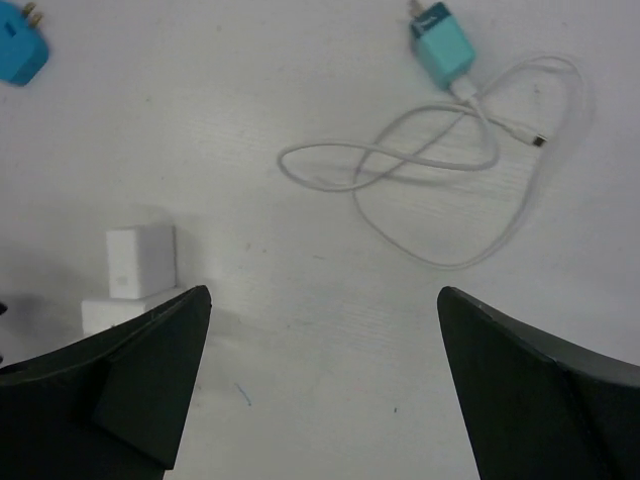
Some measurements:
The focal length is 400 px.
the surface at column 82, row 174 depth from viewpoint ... 38 cm.
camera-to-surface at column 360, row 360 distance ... 33 cm.
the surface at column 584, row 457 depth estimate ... 6 cm.
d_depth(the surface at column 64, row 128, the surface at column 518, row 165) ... 9 cm.
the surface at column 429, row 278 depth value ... 31 cm.
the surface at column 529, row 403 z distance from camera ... 8 cm.
